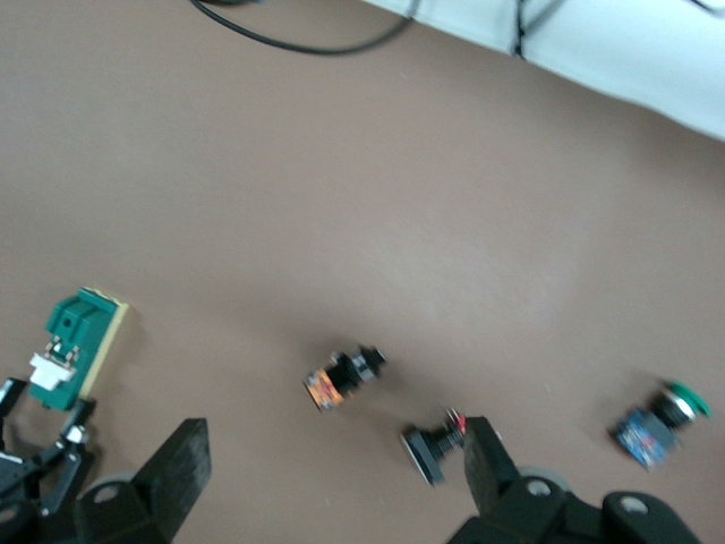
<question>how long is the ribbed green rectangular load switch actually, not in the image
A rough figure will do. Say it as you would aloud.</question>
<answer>Thirteen centimetres.</answer>
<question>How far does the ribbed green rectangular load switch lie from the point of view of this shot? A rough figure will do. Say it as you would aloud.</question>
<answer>Forty-two centimetres.</answer>
